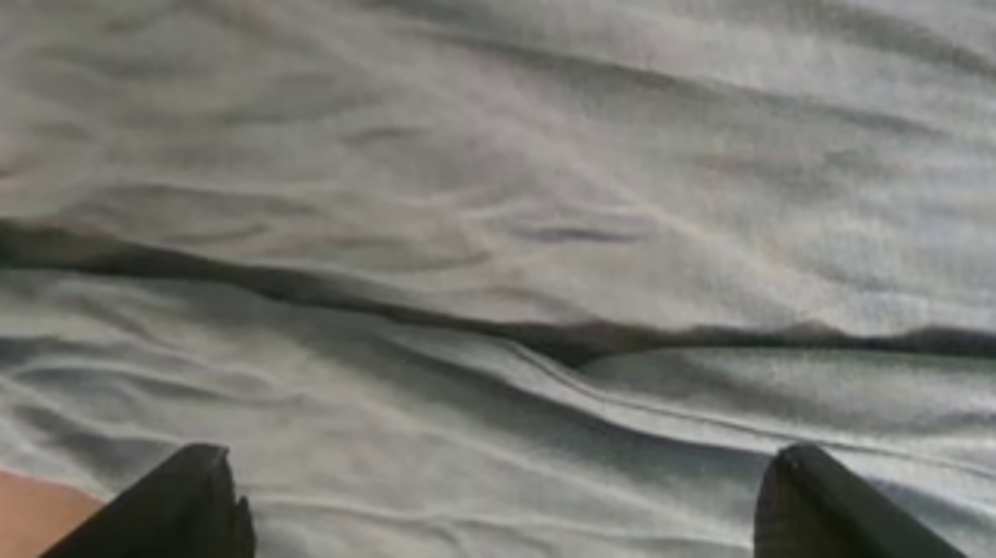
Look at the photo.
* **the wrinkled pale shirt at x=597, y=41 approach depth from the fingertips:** 12 centimeters
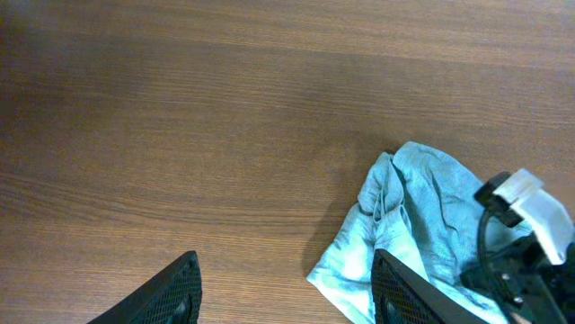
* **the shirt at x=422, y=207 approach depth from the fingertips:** 23 centimeters
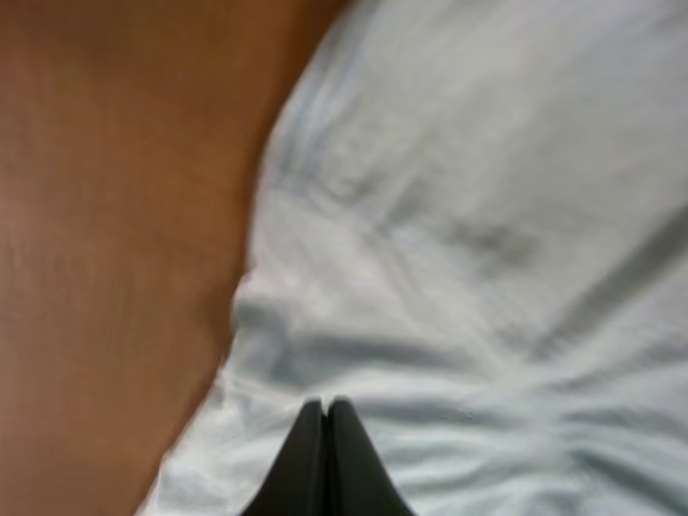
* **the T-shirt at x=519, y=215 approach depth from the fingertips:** 9 centimeters
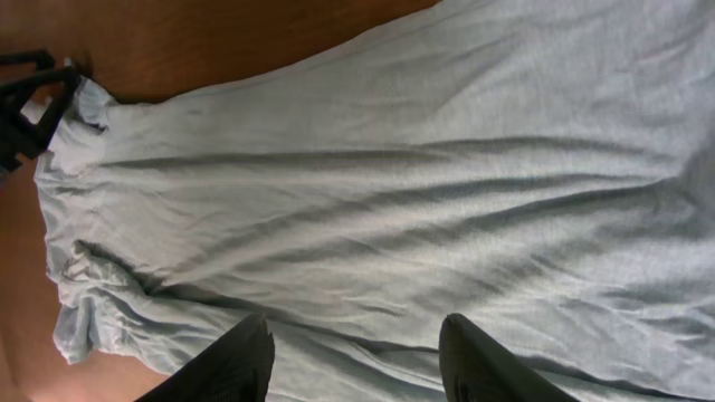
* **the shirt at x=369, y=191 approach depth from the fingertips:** 13 centimeters
